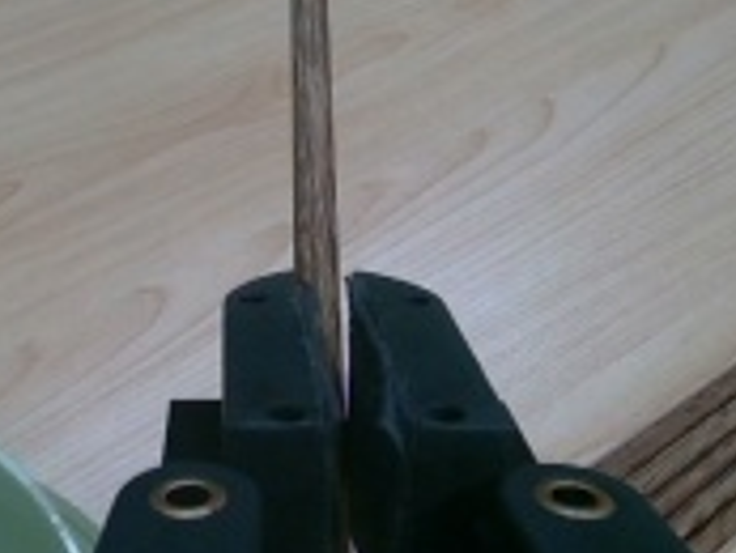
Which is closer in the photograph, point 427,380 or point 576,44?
point 427,380

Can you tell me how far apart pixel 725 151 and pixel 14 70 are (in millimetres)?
259

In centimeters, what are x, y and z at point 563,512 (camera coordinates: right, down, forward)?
(1.4, 1.8, 7.2)

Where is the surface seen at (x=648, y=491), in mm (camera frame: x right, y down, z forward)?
(73, 57, 256)

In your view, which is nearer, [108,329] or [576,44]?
[108,329]

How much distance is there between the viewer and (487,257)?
304 millimetres

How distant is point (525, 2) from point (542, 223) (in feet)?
0.401

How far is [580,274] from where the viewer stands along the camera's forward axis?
30.6 cm

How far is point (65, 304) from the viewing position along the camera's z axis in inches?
10.51

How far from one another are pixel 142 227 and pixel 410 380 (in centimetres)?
21.8

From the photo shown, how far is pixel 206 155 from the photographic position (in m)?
0.313

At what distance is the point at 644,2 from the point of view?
1.332 ft

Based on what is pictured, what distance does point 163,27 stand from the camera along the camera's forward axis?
1.150 ft

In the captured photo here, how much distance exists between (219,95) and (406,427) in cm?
26.9

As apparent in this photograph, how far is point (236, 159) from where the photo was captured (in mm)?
315

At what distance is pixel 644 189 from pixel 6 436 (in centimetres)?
22.7

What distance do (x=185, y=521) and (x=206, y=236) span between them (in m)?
0.229

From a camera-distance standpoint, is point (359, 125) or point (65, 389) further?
point (359, 125)

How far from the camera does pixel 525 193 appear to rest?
12.80 inches

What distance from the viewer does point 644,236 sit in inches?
12.65

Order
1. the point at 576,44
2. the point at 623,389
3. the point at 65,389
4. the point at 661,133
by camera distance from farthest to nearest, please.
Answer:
the point at 576,44 → the point at 661,133 → the point at 623,389 → the point at 65,389

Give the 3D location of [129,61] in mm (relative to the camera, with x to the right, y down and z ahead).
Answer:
(-89, -80, 337)

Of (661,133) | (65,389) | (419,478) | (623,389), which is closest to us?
(419,478)
